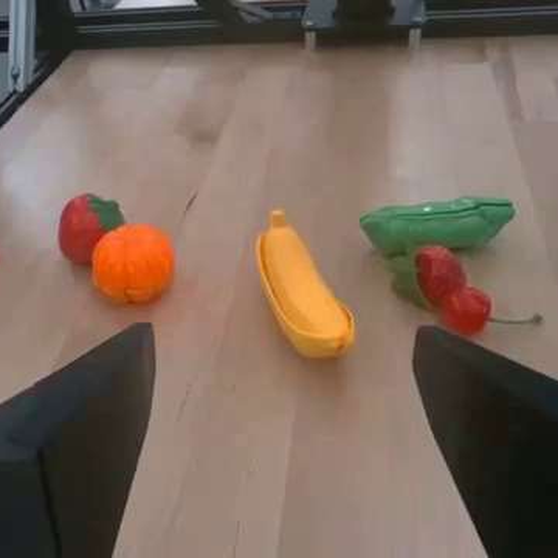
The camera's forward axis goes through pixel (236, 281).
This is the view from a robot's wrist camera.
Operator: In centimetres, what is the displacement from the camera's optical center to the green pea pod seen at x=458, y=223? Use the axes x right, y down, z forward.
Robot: 13.6, -3.2, 30.6
